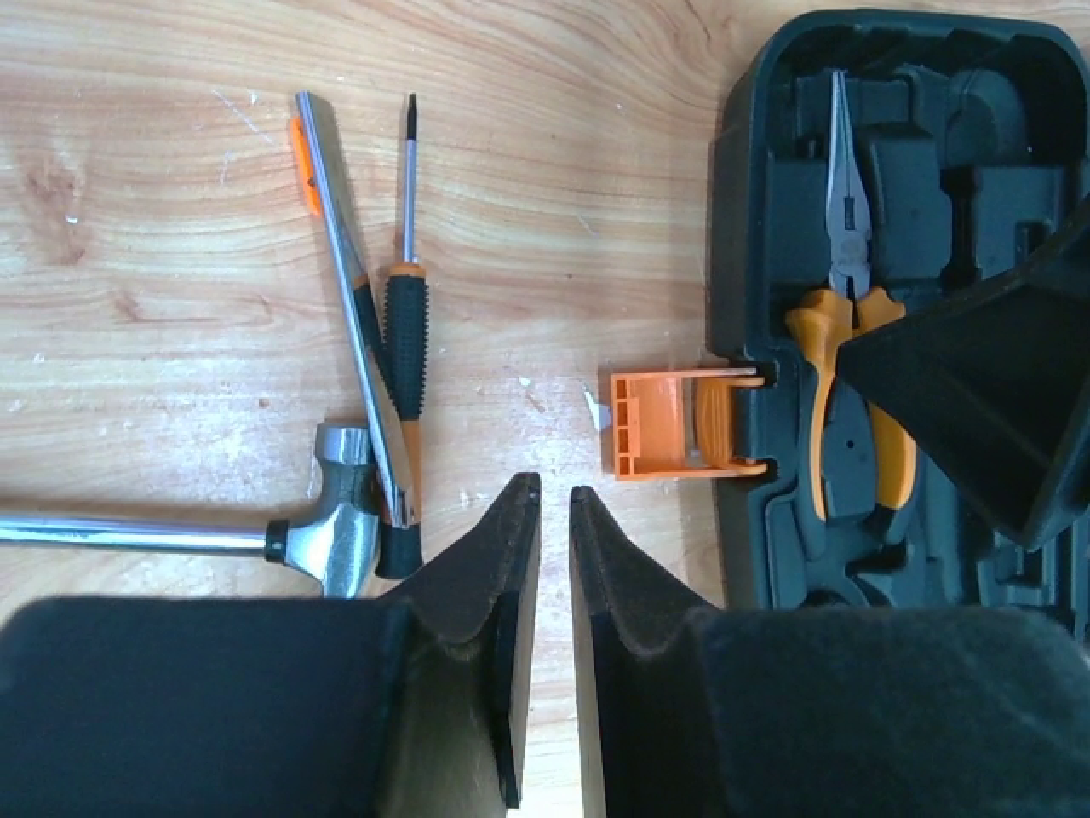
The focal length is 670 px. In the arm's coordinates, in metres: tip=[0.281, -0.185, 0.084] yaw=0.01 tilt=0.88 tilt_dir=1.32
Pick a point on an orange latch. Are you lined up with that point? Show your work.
Orange latch: at (653, 443)
Spot straight below the gripper: (491, 465)
Offset right in the picture ≈ 0.054 m
Offset up in the picture ≈ 0.007 m
Picture right, in the arm's axes = (cos(yaw), sin(yaw)) = (cos(0.01), sin(0.01)) = (1.000, 0.010)
Picture up, in the arm's axes = (-sin(yaw), cos(yaw)) = (-0.010, 1.000)
Move = offset right × picture right + offset up × picture up = 0.054 × (1.000, 0.010) + 0.007 × (-0.010, 1.000) = (0.054, 0.008) m
Target = tip + move = (0.281, -0.185) + (0.054, 0.008) = (0.335, -0.177) m
Distance to move = √(0.054² + 0.008²) = 0.055 m
Lined up (within 0.02 m)? 0.055 ≥ 0.02, so no
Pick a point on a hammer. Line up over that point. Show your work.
Hammer: at (331, 544)
Spot straight below the gripper: (491, 465)
Offset right in the picture ≈ -0.049 m
Offset up in the picture ≈ -0.021 m
Picture right, in the arm's axes = (cos(yaw), sin(yaw)) = (cos(0.01), sin(0.01)) = (1.000, 0.010)
Picture up, in the arm's axes = (-sin(yaw), cos(yaw)) = (-0.010, 1.000)
Move = offset right × picture right + offset up × picture up = -0.049 × (1.000, 0.010) + (-0.021) × (-0.010, 1.000) = (-0.049, -0.021) m
Target = tip + move = (0.281, -0.185) + (-0.049, -0.021) = (0.232, -0.206) m
Distance to move = √((-0.049)² + (-0.021)²) = 0.053 m
Lined up before the move (within 0.02 m)? 0.053 ≥ 0.02, so no
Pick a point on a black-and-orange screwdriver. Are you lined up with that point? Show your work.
Black-and-orange screwdriver: at (406, 288)
Spot straight below the gripper: (491, 465)
Offset right in the picture ≈ -0.029 m
Offset up in the picture ≈ 0.053 m
Picture right, in the arm's axes = (cos(yaw), sin(yaw)) = (cos(0.01), sin(0.01)) = (1.000, 0.010)
Picture up, in the arm's axes = (-sin(yaw), cos(yaw)) = (-0.010, 1.000)
Move = offset right × picture right + offset up × picture up = -0.029 × (1.000, 0.010) + 0.053 × (-0.010, 1.000) = (-0.030, 0.053) m
Target = tip + move = (0.281, -0.185) + (-0.030, 0.053) = (0.251, -0.132) m
Distance to move = √((-0.030)² + 0.053²) = 0.061 m
Lined up (within 0.02 m)? 0.061 ≥ 0.02, so no
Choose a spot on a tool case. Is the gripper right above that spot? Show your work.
Tool case: at (971, 106)
Spot straight below the gripper: (491, 465)
Offset right in the picture ≈ 0.171 m
Offset up in the picture ≈ 0.131 m
Picture right, in the arm's axes = (cos(yaw), sin(yaw)) = (cos(0.01), sin(0.01)) = (1.000, 0.010)
Picture up, in the arm's axes = (-sin(yaw), cos(yaw)) = (-0.010, 1.000)
Move = offset right × picture right + offset up × picture up = 0.171 × (1.000, 0.010) + 0.131 × (-0.010, 1.000) = (0.170, 0.133) m
Target = tip + move = (0.281, -0.185) + (0.170, 0.133) = (0.451, -0.052) m
Distance to move = √(0.170² + 0.133²) = 0.216 m
Lined up (within 0.02 m)? 0.216 ≥ 0.02, so no
